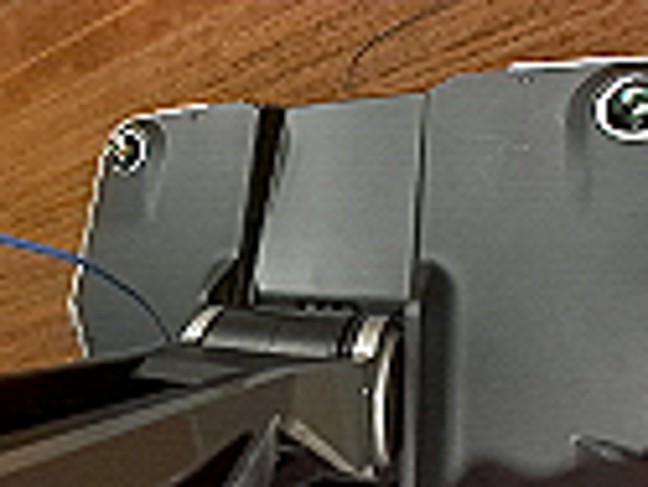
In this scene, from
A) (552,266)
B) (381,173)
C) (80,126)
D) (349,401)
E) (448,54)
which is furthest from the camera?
(80,126)

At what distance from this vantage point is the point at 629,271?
1.181 feet

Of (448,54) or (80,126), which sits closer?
(448,54)

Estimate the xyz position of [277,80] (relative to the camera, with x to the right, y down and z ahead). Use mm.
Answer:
(-81, -288, 830)

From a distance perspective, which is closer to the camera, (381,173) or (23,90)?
(381,173)

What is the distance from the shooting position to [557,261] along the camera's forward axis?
0.381 meters

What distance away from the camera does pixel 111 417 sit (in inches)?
6.46

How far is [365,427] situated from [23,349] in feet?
3.298

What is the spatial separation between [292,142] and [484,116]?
218 millimetres

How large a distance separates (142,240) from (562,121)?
1.501 ft

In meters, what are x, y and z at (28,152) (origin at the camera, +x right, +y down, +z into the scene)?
(-0.667, -0.206, 1.101)

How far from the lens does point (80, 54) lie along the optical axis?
105.2 cm

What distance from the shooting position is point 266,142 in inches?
21.06

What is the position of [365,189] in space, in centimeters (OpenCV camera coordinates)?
(4.4, -5.7, 49.1)

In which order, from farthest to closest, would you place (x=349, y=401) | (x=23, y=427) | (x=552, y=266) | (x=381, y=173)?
(x=381, y=173), (x=552, y=266), (x=349, y=401), (x=23, y=427)

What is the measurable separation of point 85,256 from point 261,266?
0.237 m

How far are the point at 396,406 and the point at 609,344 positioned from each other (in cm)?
17.7

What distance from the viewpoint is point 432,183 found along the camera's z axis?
432 mm

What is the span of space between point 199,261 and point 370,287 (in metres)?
0.191

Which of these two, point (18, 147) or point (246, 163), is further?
point (18, 147)

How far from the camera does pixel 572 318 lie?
0.370m

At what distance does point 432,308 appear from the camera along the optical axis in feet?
1.326

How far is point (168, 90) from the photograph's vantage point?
3.096ft
